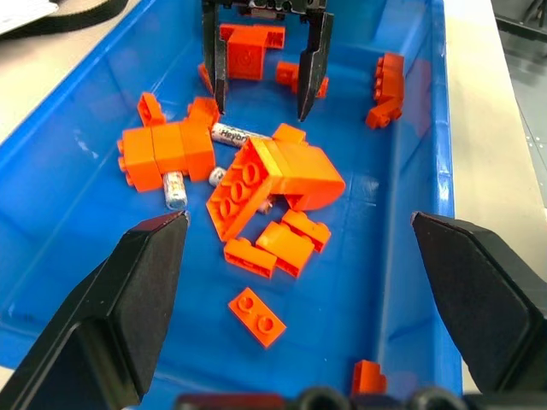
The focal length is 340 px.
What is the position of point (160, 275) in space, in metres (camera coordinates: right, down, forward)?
(-0.026, 0.016, 0.078)

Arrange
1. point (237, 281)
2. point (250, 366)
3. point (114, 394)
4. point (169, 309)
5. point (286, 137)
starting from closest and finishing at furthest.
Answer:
point (114, 394) < point (169, 309) < point (250, 366) < point (237, 281) < point (286, 137)

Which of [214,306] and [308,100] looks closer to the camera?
[214,306]

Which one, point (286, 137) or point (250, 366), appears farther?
point (286, 137)

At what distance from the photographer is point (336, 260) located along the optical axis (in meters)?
0.202

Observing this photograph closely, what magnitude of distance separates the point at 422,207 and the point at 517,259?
11.1 centimetres

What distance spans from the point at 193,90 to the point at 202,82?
0.041 ft

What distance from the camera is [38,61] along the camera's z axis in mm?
295

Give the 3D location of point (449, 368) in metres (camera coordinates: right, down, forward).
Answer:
(0.065, 0.060, 0.122)

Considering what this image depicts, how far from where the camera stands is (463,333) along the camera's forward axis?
0.075 meters

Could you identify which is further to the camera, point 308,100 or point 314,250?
point 308,100

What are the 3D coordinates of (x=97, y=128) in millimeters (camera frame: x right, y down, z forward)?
(-116, -51, 222)

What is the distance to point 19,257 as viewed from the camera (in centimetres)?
18.1

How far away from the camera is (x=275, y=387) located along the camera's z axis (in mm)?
163

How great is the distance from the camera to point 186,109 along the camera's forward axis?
0.872 ft

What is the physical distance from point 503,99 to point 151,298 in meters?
0.361

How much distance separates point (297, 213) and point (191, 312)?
0.267 ft

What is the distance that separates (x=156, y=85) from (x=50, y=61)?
0.349 ft

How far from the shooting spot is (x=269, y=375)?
0.544ft

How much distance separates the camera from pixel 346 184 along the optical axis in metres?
0.235

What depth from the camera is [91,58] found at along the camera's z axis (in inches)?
8.28

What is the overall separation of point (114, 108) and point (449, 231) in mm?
228

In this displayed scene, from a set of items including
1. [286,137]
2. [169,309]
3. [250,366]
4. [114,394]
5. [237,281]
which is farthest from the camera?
[286,137]
